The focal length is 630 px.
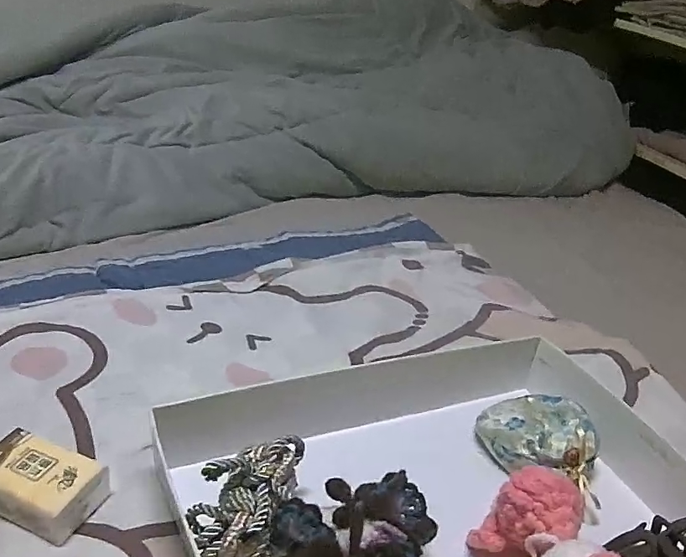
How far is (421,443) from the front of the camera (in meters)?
0.42

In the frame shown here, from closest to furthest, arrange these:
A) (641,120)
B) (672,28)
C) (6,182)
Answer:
(6,182)
(672,28)
(641,120)

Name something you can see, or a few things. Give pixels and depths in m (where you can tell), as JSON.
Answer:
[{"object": "yellow box", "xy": [38, 486], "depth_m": 0.301}, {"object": "white tray", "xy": [678, 451]}]

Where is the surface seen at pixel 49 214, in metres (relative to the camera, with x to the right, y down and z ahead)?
(-0.330, -0.087, 0.666)

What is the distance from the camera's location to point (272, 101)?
2.820ft

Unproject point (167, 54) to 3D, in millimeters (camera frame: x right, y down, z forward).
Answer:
(-275, -387, 977)

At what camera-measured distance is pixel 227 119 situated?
2.667ft

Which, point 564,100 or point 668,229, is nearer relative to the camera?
point 668,229

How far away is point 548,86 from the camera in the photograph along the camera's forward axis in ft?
3.74

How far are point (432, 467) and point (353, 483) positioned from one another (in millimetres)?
57

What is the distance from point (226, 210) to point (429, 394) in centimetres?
43.0

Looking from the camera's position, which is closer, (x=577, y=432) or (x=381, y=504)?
(x=381, y=504)

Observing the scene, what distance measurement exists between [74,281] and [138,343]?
147 millimetres

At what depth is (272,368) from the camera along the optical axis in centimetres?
48.8

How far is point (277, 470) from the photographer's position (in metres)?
0.32

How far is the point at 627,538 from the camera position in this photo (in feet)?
1.03

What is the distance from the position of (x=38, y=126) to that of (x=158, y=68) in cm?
25.3

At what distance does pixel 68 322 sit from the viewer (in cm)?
49.0
